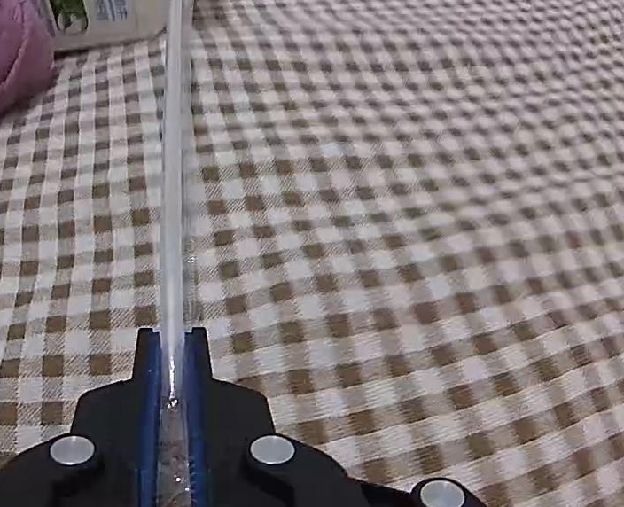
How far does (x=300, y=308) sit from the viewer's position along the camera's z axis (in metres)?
0.156

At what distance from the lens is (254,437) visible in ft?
0.282

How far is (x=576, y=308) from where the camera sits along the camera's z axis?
0.517 ft

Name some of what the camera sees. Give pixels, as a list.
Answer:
- long clear plastic straw (174, 149)

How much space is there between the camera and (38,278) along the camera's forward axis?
0.521 ft

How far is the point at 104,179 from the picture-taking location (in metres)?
0.189

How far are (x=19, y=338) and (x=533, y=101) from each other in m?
0.223

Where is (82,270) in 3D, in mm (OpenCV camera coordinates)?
(-72, 6, 162)

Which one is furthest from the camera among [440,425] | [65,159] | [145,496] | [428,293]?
[65,159]

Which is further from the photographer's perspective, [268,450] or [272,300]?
[272,300]

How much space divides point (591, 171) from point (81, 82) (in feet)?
0.745

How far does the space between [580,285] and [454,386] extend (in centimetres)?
5.8

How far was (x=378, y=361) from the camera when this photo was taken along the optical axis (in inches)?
5.75

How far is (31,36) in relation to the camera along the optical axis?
0.207 meters

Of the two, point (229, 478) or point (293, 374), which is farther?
point (293, 374)

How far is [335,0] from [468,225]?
0.566ft

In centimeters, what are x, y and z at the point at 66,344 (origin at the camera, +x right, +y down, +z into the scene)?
(-6.9, 2.7, 14.5)

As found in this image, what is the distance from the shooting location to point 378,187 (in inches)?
7.41
